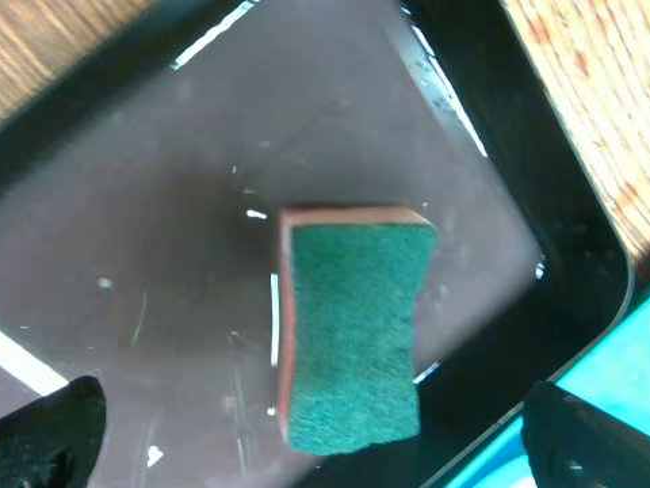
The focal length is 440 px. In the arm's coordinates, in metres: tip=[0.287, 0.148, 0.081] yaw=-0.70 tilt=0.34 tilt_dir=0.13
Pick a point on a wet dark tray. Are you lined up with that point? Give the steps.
Wet dark tray: pixel (100, 212)
Spot straight below the gripper: (261, 283)
Gap right in the image: about -0.058 m
Gap up in the image: about 0.030 m
Image right, in the arm's axes = (cos(yaw), sin(yaw)) = (cos(-0.70), sin(-0.70)) = (0.765, -0.644)
Image up, in the arm's axes = (-sin(yaw), cos(yaw)) = (0.644, 0.765)
Move = gap right * image right + gap up * image up = -0.058 * (0.765, -0.644) + 0.030 * (0.644, 0.765) = (-0.025, 0.060) m
Target = tip + move = (0.287, 0.148) + (-0.025, 0.060) = (0.262, 0.208) m
Distance to move = sqrt((-0.025)^2 + 0.060^2) = 0.065 m
Lined up (within 0.02 m)? 0.065 >= 0.02, so no
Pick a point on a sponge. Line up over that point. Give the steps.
Sponge: pixel (356, 250)
Spot straight below the gripper: (261, 283)
Gap right in the image: about 0.030 m
Gap up in the image: about 0.019 m
Image right, in the arm's axes = (cos(yaw), sin(yaw)) = (cos(-0.70), sin(-0.70)) = (0.765, -0.644)
Image up, in the arm's axes = (-sin(yaw), cos(yaw)) = (0.644, 0.765)
Move = gap right * image right + gap up * image up = 0.030 * (0.765, -0.644) + 0.019 * (0.644, 0.765) = (0.035, -0.005) m
Target = tip + move = (0.287, 0.148) + (0.035, -0.005) = (0.322, 0.143) m
Distance to move = sqrt(0.035^2 + (-0.005)^2) = 0.035 m
Lined up already (within 0.02 m)? 0.035 >= 0.02, so no
